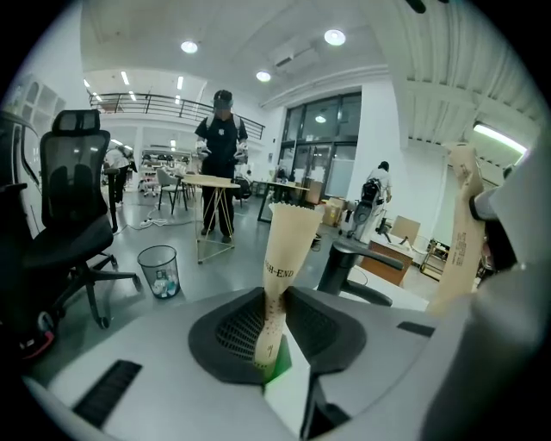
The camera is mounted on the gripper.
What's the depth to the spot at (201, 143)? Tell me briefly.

Roughly 1.11 metres.

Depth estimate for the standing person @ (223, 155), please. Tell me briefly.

Depth: 1.27 metres.

